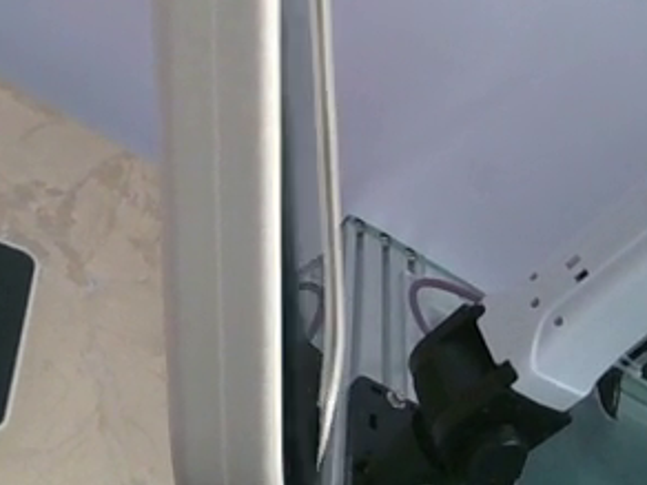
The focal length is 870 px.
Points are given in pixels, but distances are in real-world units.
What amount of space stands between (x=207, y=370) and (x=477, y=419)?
1.422ft

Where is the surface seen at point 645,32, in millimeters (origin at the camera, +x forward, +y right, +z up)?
(748, 261, 173)

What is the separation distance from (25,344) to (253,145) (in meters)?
0.461

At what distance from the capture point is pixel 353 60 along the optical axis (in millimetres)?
761

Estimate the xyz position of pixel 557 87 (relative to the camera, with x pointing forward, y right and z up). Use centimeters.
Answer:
(77.6, 19.8, 13.3)

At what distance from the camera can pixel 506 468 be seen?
0.511 meters

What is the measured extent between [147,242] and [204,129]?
576mm

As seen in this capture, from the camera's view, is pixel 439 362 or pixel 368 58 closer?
pixel 439 362

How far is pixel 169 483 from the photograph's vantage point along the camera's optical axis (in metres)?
0.493

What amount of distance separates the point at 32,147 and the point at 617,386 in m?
0.602

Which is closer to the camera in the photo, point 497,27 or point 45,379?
point 45,379

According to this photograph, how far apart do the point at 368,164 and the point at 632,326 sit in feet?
1.254

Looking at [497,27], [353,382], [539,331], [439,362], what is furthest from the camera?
[497,27]

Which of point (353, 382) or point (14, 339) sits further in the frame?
point (353, 382)

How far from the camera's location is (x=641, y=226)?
1.519 ft

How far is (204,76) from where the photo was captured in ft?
0.267

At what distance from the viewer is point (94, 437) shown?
484mm

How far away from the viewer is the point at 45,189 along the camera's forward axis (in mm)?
620

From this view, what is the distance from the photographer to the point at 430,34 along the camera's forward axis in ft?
2.459

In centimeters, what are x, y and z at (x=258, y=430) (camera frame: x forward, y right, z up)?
(8.7, -0.7, -1.9)

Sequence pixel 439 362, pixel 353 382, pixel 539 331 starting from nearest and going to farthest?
pixel 539 331 < pixel 439 362 < pixel 353 382

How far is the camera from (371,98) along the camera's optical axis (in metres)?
0.781

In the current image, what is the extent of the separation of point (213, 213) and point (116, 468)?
430mm
